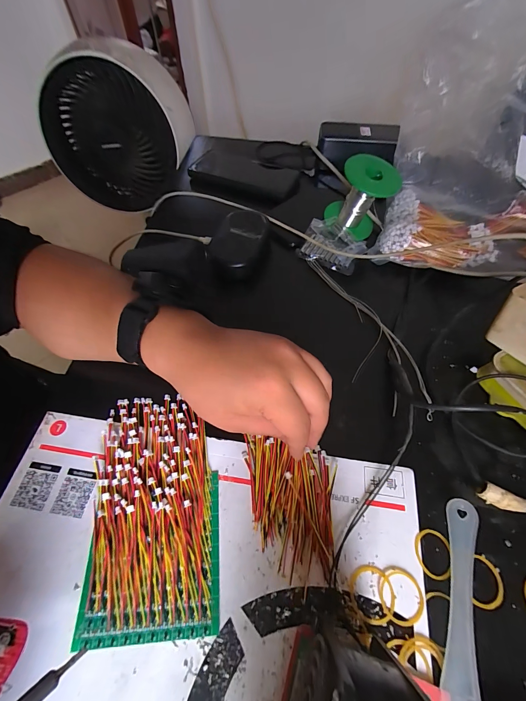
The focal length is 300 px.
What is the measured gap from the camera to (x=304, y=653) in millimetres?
192

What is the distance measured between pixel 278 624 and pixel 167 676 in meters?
0.075

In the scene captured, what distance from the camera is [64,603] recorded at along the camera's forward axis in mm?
203

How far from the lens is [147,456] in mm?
241

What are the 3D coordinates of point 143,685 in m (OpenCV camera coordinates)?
(-0.075, 0.210, 0.185)

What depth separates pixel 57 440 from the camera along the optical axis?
0.257 meters

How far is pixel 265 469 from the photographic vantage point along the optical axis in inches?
9.50

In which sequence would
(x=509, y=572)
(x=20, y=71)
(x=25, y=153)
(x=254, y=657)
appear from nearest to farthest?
(x=254, y=657) < (x=509, y=572) < (x=20, y=71) < (x=25, y=153)

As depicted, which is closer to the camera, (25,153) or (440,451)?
(440,451)

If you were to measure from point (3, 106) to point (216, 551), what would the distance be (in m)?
0.671

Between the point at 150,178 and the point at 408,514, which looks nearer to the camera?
the point at 408,514

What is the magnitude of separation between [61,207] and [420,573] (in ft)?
2.458

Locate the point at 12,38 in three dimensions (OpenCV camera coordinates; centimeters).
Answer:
(-32.7, -40.8, 38.6)

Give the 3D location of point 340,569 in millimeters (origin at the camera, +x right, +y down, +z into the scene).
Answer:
(56, 158, 213)

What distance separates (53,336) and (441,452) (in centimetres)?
36.4

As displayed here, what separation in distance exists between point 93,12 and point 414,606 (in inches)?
54.93

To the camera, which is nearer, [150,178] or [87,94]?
[87,94]

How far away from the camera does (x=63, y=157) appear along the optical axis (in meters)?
0.497

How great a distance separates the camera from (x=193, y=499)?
229 mm

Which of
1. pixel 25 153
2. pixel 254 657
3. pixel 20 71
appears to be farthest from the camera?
pixel 25 153

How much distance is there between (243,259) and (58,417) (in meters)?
0.238

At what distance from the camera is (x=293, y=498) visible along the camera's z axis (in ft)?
0.732

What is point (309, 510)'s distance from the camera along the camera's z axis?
0.731 ft
